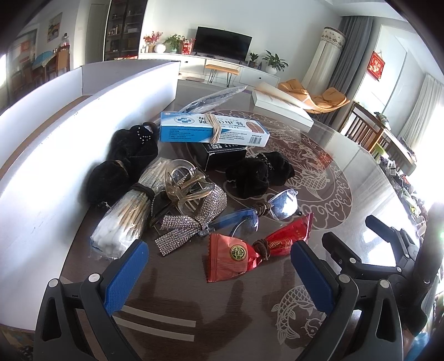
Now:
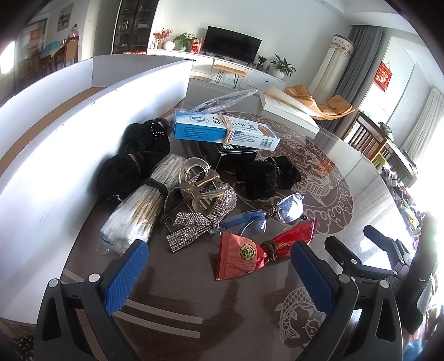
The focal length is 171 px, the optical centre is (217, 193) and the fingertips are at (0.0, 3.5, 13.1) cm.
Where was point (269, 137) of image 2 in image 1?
[258, 133]
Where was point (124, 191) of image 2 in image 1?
[112, 197]
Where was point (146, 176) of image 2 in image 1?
[133, 181]
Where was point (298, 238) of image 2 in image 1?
[293, 235]
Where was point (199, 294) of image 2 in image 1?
[191, 297]
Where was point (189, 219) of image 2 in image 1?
[176, 222]
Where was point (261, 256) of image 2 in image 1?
[252, 256]
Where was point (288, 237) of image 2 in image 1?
[281, 235]
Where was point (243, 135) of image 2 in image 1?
[231, 133]
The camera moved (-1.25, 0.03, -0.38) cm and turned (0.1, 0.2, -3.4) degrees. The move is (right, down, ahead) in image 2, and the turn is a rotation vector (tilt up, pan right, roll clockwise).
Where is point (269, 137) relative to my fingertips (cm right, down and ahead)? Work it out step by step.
In image 1: (258, 133)
Lens distortion: small
Without the rotation = (258, 133) rotated by (-0.1, -0.2, 3.4) degrees = (261, 136)
Shift in x = 261 - 269 = -8 px, too small to triangulate
Depth by eye ~ 21.7 cm
Right of the camera ~ 7.0 cm
Down from the camera ~ -7.5 cm
From the fingertips = (right, down, depth) - fingertips = (7.0, -7.5, 21.7) - (0.0, 3.5, 13.1) = (7.0, -11.0, 8.6) cm
Between the fingers? no
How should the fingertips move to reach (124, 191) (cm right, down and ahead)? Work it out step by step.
In image 1: (112, 197)
Lens distortion: too large to triangulate
Depth by eye ~ 13.8 cm
Right of the camera ~ -8.3 cm
Down from the camera ~ -0.1 cm
From the fingertips = (right, down, depth) - fingertips = (-8.3, -0.1, 13.8) - (0.0, 3.5, 13.1) = (-8.3, -3.6, 0.7) cm
Between the fingers? no
